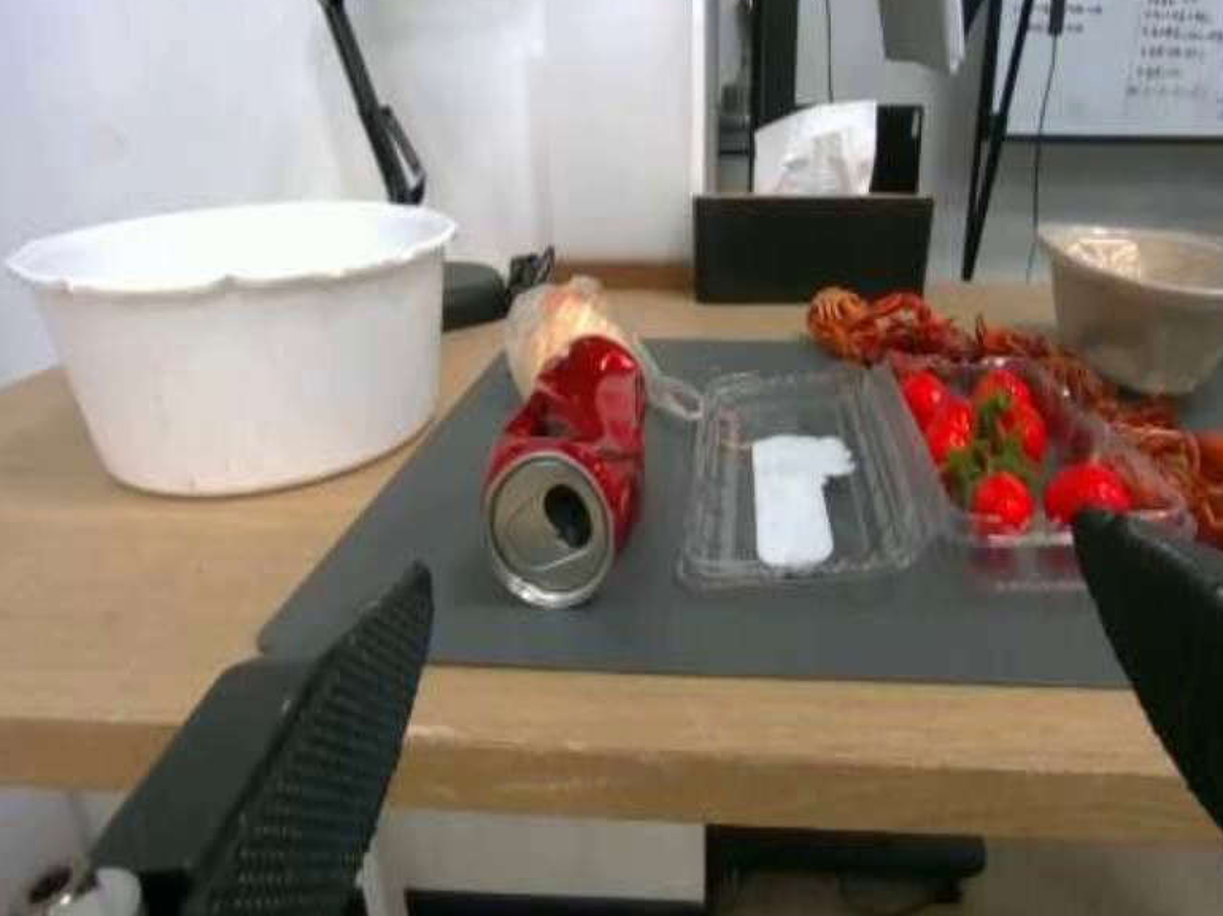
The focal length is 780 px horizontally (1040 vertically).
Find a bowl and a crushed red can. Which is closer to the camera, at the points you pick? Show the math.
Bowl: at (251, 346), depth ≈ 38.5 cm
Crushed red can: at (564, 481), depth ≈ 30.4 cm
Compare the depths: 30.4 < 38.5
Closer: crushed red can
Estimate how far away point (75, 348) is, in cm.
38.7
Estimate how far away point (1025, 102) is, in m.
2.576
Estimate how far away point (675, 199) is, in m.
0.833
